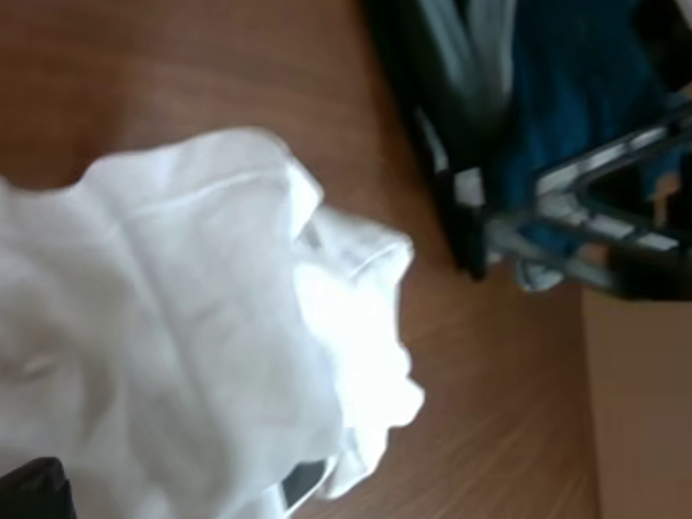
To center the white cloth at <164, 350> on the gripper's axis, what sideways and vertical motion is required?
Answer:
Go 6.7 cm to the left and 3.6 cm down.
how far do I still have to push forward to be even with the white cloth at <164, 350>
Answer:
Still 9.0 cm.
